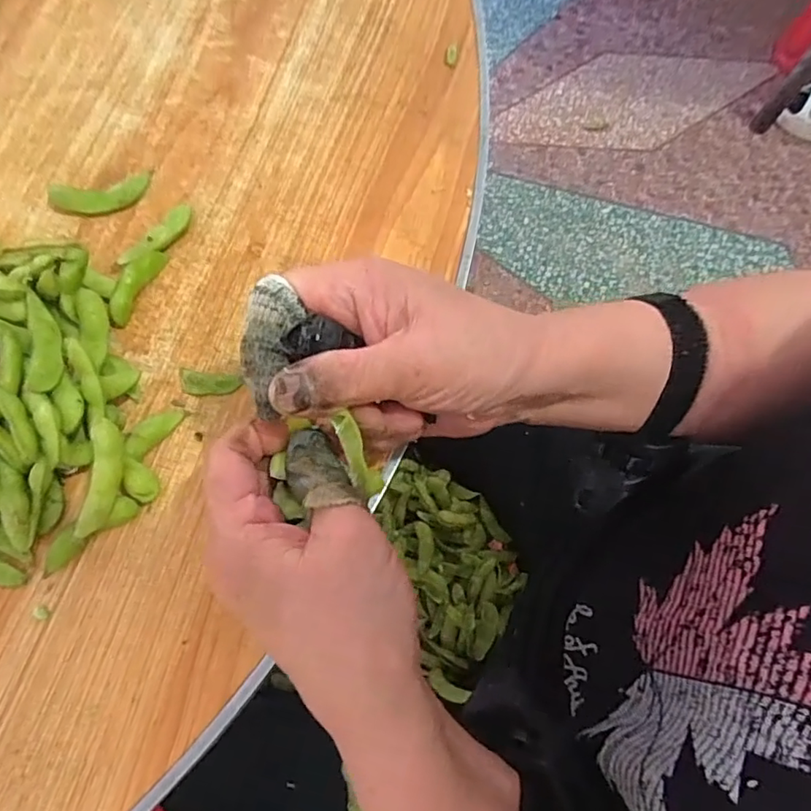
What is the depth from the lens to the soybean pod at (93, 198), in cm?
31.9
